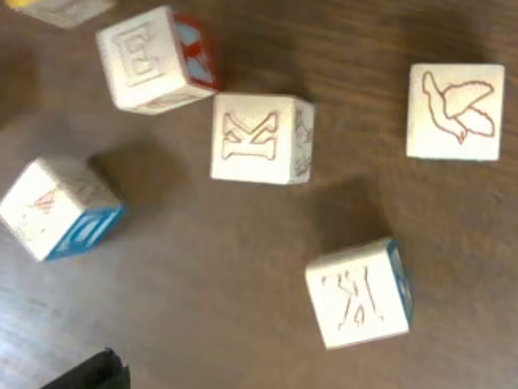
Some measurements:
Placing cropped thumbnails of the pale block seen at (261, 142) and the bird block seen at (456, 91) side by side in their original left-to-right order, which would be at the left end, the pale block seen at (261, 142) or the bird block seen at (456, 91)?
The pale block.
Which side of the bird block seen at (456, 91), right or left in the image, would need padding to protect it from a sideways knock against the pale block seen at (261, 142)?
Left.
